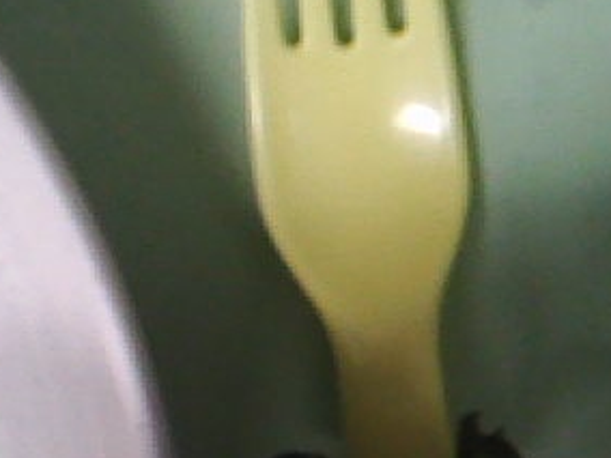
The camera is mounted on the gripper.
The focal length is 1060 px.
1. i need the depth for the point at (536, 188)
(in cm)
The depth of the point at (536, 188) is 12.3 cm.
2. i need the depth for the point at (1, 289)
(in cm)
The depth of the point at (1, 289) is 12.7 cm.
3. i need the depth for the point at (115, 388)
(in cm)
The depth of the point at (115, 388) is 10.9 cm.
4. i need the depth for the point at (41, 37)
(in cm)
The depth of the point at (41, 37) is 13.0 cm.
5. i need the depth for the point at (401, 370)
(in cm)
The depth of the point at (401, 370) is 11.9 cm.
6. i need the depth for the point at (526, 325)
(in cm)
The depth of the point at (526, 325) is 12.6 cm.
